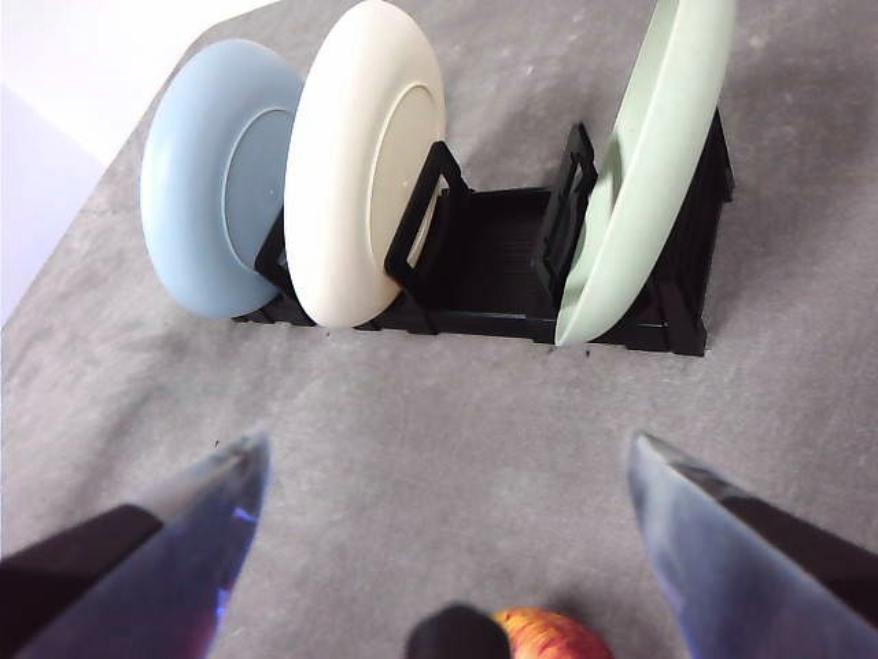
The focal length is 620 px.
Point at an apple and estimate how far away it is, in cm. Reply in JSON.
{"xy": [554, 634], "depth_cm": 24.9}
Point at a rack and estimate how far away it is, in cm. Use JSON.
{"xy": [494, 261], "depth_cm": 44.0}
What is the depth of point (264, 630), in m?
0.385
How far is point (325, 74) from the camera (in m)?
0.300
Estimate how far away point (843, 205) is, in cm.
34.2
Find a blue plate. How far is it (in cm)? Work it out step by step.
Location: (206, 179)
Endpoints: (199, 313), (232, 39)
Size in pixels = sqrt((232 - 199)^2 + (313 - 39)^2) = 276 px
True size: about 18.6 cm
Depth = focal length * true size / size in pixels = 620 * 18.6 / 276 = 41.8 cm
